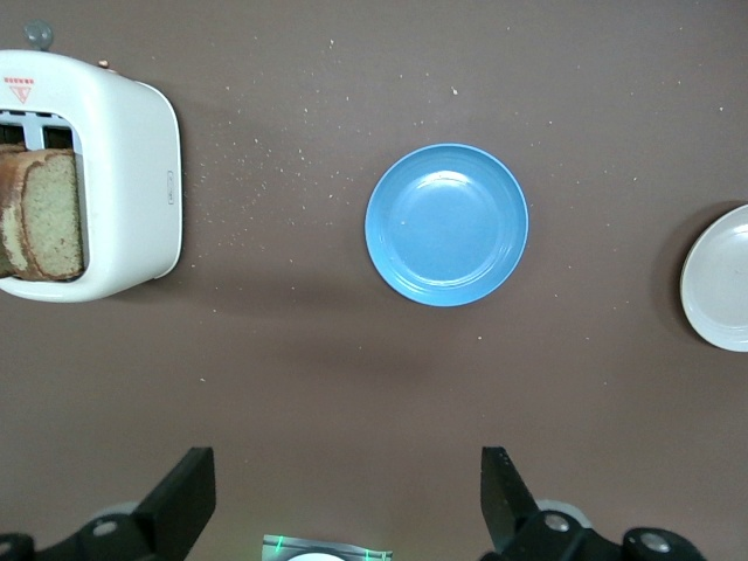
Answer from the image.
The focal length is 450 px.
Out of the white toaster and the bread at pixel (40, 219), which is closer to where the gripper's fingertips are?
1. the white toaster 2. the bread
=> 2. the bread
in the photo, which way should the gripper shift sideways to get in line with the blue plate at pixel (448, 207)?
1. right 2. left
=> 1. right
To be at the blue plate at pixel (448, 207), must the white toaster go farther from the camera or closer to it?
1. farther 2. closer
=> 1. farther
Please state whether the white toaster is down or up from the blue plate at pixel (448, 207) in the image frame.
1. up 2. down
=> 1. up
